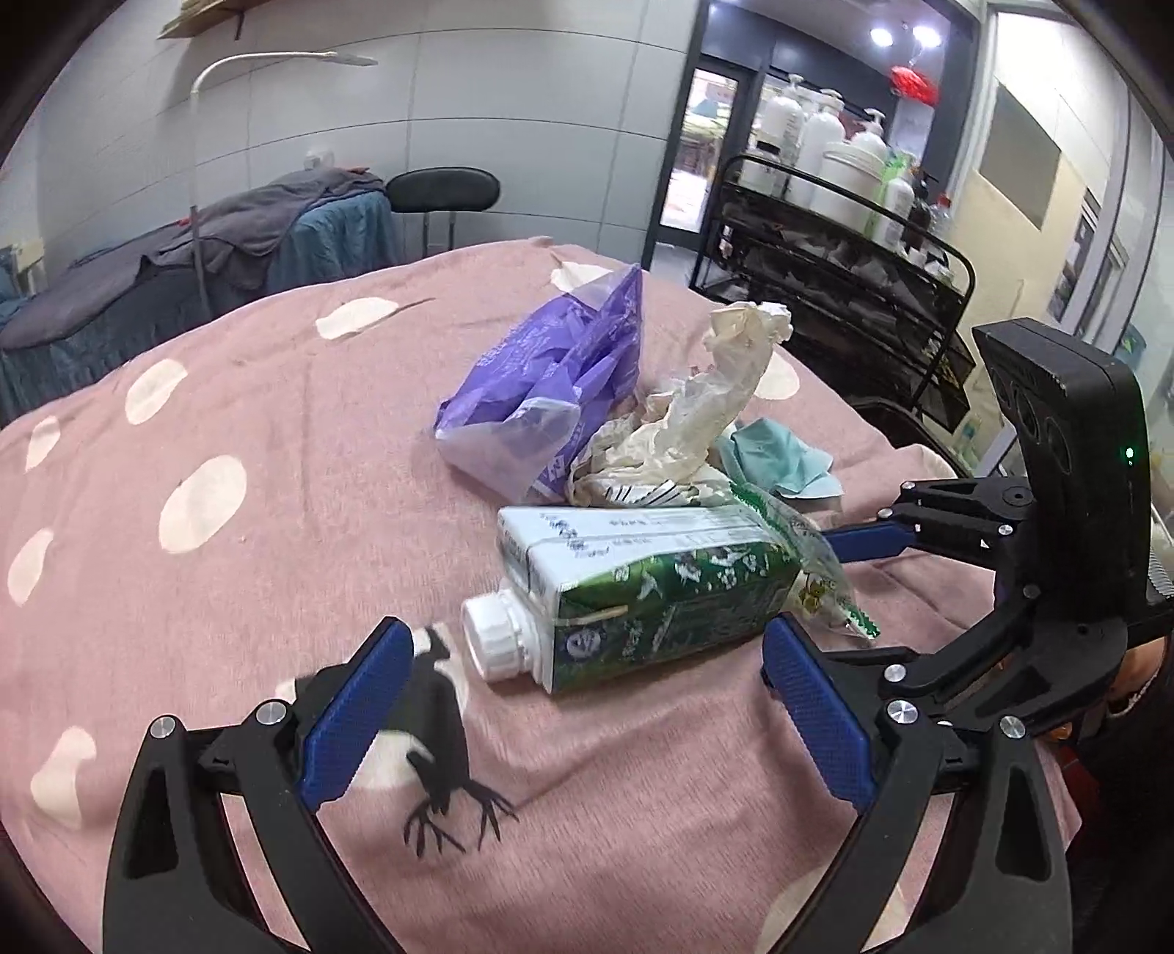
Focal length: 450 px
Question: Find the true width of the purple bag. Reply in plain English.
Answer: Around 7.2 cm across.

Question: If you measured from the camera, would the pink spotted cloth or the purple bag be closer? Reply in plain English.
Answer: Looks like the pink spotted cloth.

